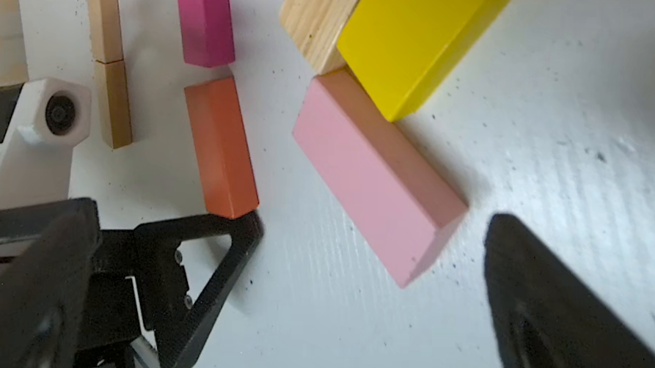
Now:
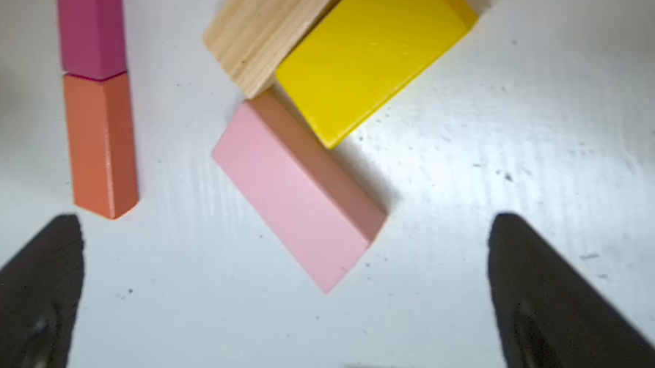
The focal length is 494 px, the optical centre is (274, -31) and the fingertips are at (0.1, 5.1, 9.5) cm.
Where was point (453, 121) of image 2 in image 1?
[527, 89]
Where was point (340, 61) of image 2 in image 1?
[394, 24]
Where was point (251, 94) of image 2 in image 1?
[320, 69]
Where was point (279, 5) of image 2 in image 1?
out of view
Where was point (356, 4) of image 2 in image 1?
out of view
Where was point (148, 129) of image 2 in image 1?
[253, 118]
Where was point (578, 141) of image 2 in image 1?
out of view
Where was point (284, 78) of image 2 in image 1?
[345, 49]
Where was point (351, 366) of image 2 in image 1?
out of view
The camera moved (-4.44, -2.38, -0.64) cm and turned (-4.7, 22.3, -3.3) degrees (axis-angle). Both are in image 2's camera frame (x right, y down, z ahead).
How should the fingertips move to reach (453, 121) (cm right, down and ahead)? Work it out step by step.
Match in image 1: (527, 89)
Lens distortion: small
Corrected for the turn = (527, 89) rotated by (4.7, -22.3, 3.3) degrees = (308, 44)
Shift in x = 308 - 453 = -145 px
Pixels from centre = 308 - 274 = 34 px
Depth = (focal length * move right - pixels from centre * move ahead) / shift = (494 * (-4.44) - 34 * (-0.64)) / (-145) = (-2193.36 - (-21.76)) / (-145) = -2171.6 / (-145) = 15.0 cm
Right of the camera ≈ 5.4 cm
Down from the camera ≈ 4.3 cm
Offset = (right, down, depth) - fingertips = (5.4, 4.3, 15.0) - (0.1, 5.1, 9.5) = (5.3, -0.8, 5.5) cm
If I closed now, would that point be between the fingertips? no
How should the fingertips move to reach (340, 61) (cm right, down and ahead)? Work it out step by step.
Match in image 1: (394, 24)
Lens distortion: small
Corrected for the turn = (394, 24) rotated by (4.7, -22.3, 3.3) degrees = (197, -17)
Shift in x = 197 - 340 = -143 px
Pixels from centre = 197 - 274 = -77 px
Depth = (focal length * move right - pixels from centre * move ahead) / shift = (494 * (-4.44) - (-77) * (-0.64)) / (-143) = (-2193.36 - 49.28) / (-143) = -2242.64 / (-143) = 15.7 cm
Right of the camera ≈ 2.1 cm
Down from the camera ≈ 2.7 cm
Offset = (right, down, depth) - fingertips = (2.1, 2.7, 15.7) - (0.1, 5.1, 9.5) = (2.0, -2.4, 6.2) cm
If I closed now, would that point be between the fingertips? no
